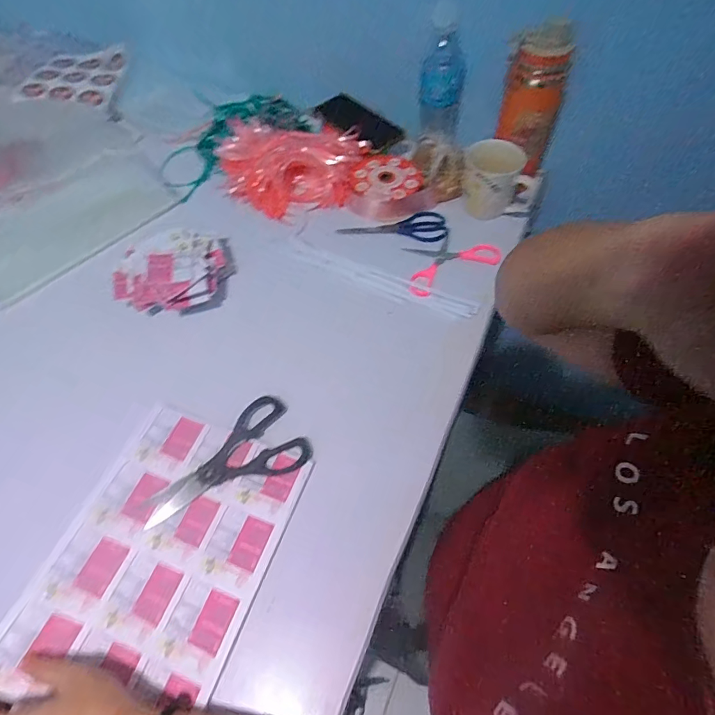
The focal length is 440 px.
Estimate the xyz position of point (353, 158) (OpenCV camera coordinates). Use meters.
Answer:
(-0.007, -0.322, 0.711)

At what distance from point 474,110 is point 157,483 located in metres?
0.719

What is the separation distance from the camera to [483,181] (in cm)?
63.1

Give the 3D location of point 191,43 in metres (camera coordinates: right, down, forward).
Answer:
(-0.309, -0.585, 0.819)

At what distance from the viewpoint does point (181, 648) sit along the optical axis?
420 mm

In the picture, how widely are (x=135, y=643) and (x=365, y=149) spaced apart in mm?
722

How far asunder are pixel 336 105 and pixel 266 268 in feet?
1.235

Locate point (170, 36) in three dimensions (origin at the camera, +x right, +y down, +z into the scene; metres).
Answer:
(-0.351, -0.603, 0.825)

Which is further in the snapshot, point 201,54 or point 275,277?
point 201,54

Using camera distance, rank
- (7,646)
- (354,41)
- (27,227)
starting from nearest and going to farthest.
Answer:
(7,646)
(354,41)
(27,227)

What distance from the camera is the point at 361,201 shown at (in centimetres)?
69.3

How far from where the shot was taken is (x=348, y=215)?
70.2 cm

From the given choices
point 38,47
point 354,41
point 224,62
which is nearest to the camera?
point 354,41

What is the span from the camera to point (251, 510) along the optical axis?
477 mm

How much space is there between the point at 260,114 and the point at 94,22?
0.422m

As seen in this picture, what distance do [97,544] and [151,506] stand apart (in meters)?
0.060

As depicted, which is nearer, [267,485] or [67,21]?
[267,485]

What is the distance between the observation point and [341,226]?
69.8 cm

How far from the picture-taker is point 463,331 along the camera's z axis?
0.619 metres

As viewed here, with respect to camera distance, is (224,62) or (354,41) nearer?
(354,41)

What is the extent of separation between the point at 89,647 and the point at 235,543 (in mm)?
157

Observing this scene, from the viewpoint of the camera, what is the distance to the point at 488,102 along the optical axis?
2.238ft

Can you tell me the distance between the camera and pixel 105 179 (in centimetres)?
73.6
